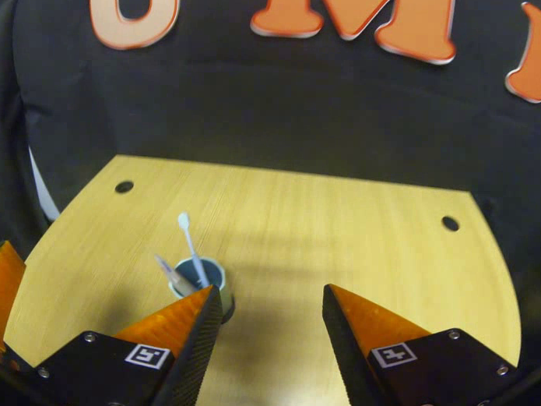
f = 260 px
Input: Which object has the greater depth, the point at (433, 186) or the point at (223, 41)?
[a] the point at (433, 186)
[b] the point at (223, 41)
Output: a
Input: Which has the larger depth value, the point at (236, 178) or the point at (168, 144)?
[a] the point at (236, 178)
[b] the point at (168, 144)
Output: a
Input: What depth does the camera see the point at (345, 95) at?
[a] 20.6 cm
[b] 36.9 cm
[c] 11.5 cm
Output: b
Input: am i right that the point at (377, 156) is further from camera than the point at (64, 166)
[a] No
[b] Yes
Output: a
